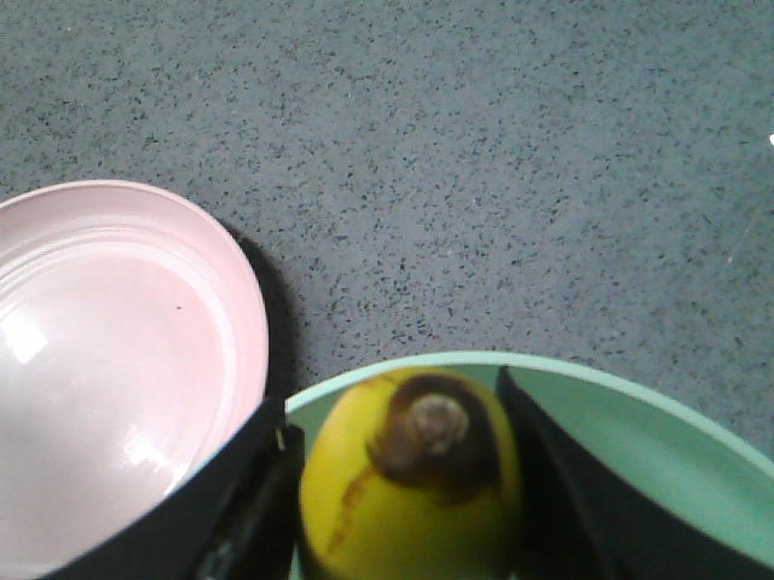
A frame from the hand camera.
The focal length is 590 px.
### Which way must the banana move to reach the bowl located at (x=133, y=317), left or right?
Left

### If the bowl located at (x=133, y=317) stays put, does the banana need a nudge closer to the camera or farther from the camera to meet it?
Farther

